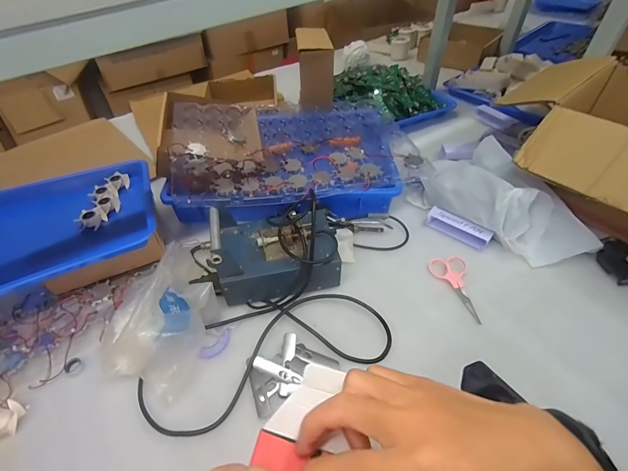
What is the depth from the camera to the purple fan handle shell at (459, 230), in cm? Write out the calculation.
Opposite edges: (427, 213), (489, 242)
Actual size parallel to the image plane ≈ 11.5 cm
Apparent size = √((489 - 427)² + (242 - 213)²) = 68 px
Focal length ≈ 340 px
Depth = focal length · actual size / apparent size = 340 · 11.5 / 68 = 57.5 cm
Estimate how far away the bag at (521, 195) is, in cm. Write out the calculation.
Opposite edges: (421, 176), (600, 246)
Actual size parallel to the image plane ≈ 32.0 cm
Apparent size = √((600 - 421)² + (246 - 176)²) = 192 px
Depth = focal length · actual size / apparent size = 340 · 32.0 / 192 = 56.7 cm
